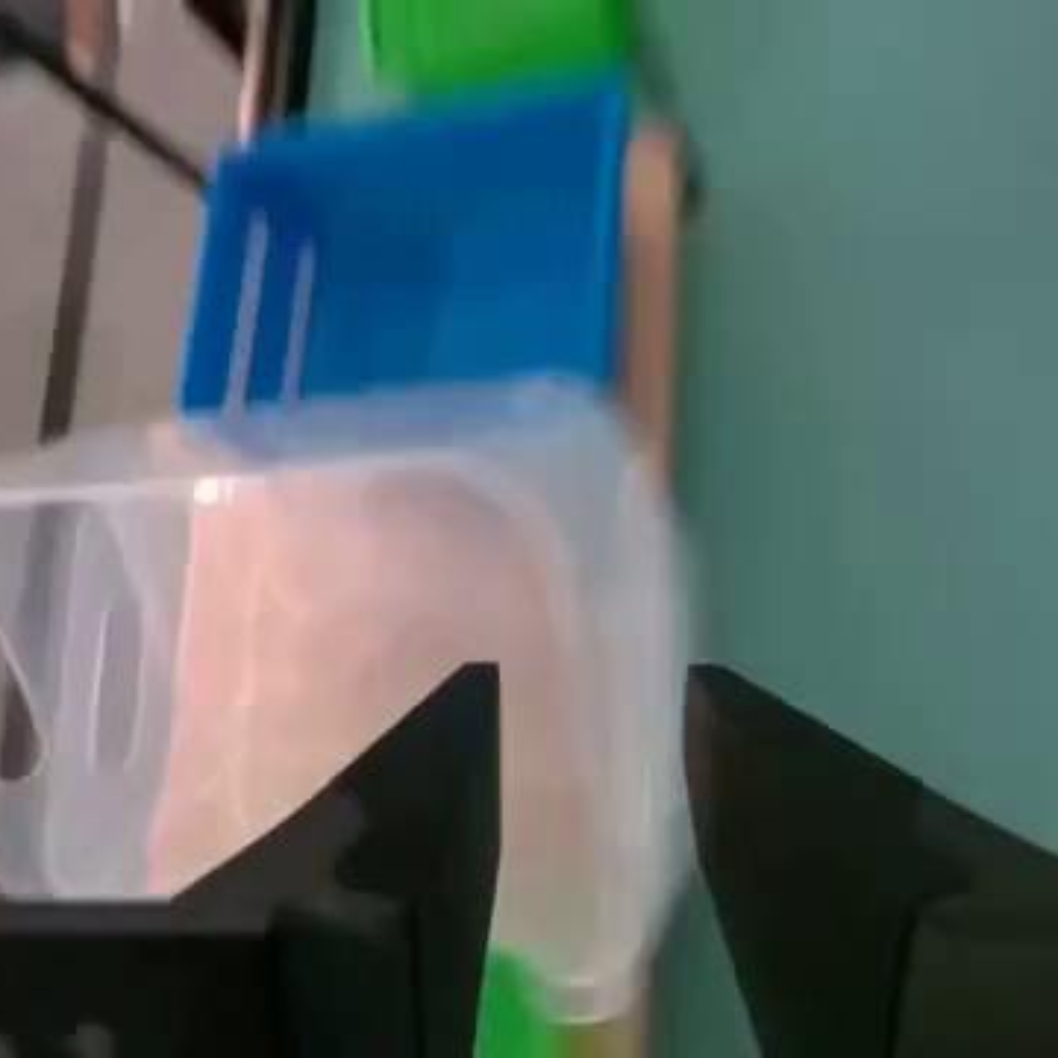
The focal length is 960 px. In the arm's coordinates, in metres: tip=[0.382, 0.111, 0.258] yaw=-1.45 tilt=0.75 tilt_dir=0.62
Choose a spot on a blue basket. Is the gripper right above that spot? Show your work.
Blue basket: pixel (412, 251)
Where the gripper would land: (834, 782)
Error right in the image ≈ -0.131 m
Error up in the image ≈ 0.200 m
Image right, in the arm's axes = (cos(yaw), sin(yaw)) = (cos(-1.45), sin(-1.45)) = (0.121, -0.993)
Image up, in the arm's axes = (-sin(yaw), cos(yaw)) = (0.993, 0.121)
Move = error right × image right + error up × image up = -0.131 × (0.121, -0.993) + 0.200 × (0.993, 0.121) = (0.183, 0.154) m
Goal = tip + move = (0.382, 0.111) + (0.183, 0.154) = (0.565, 0.265) m
Distance to move = √(0.183² + 0.154²) = 0.239 m
Lined up (within 0.02 m)? 0.239 ≥ 0.02, so no
